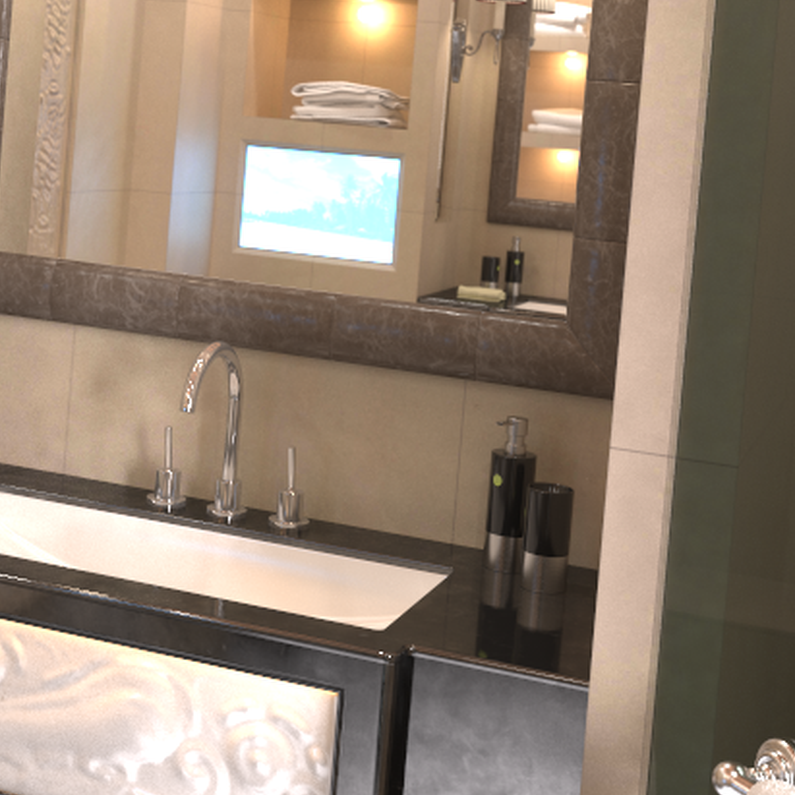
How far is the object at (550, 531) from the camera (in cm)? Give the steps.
Edges: (550, 483), (543, 593)
True size ≈ 14.6 cm
Apparent size = √((550 − 543)² + (593 − 483)²) = 110 px
Focal length ≈ 1720 px
Distance = focal length × true size / apparent size = 1720 × 14.6 / 110 = 228.3 cm
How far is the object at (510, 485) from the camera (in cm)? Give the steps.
Edges: (516, 415), (505, 574)
True size ≈ 22.0 cm
Apparent size = √((516 − 505)² + (574 − 415)²) = 159 px
Distance = focal length × true size / apparent size = 1720 × 22.0 / 159 = 238.0 cm
